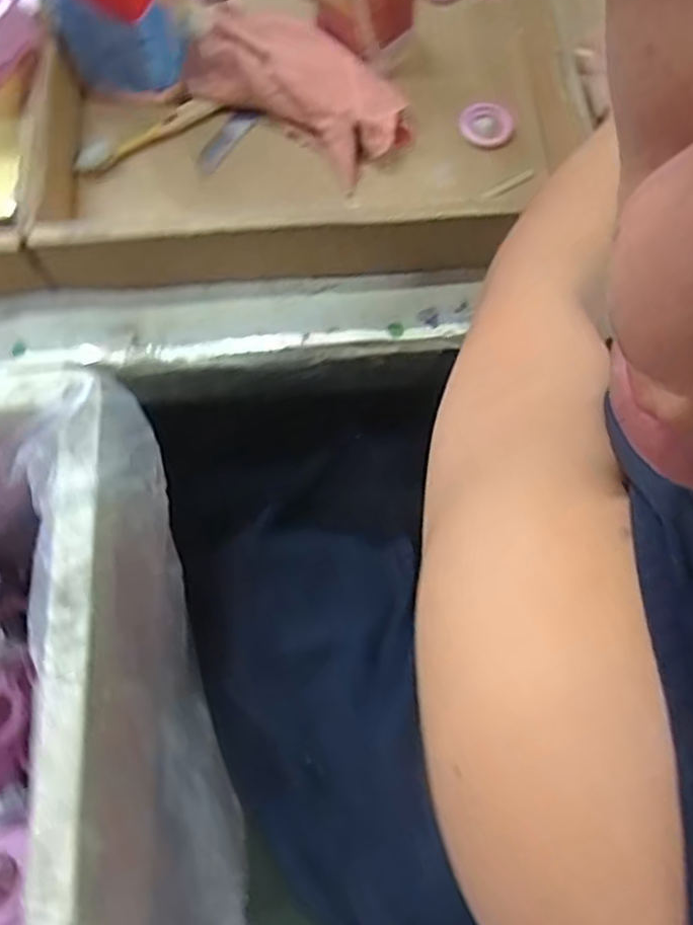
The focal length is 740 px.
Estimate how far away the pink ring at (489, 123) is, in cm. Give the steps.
Opposite edges: (458, 125), (514, 125)
Physical size ≈ 4.0 cm
Size in the image = 514 − 458 = 56 px
Distance from the camera = focal length × physical size / size in the image = 740 × 4.0 / 56 = 52.9 cm
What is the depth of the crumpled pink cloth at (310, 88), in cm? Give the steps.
Opposite edges: (203, 30), (396, 145)
Physical size ≈ 16.1 cm
Size in the image = √((396 − 203)² + (145 − 30)²) = 225 px
Distance from the camera = focal length × physical size / size in the image = 740 × 16.1 / 225 = 53.0 cm
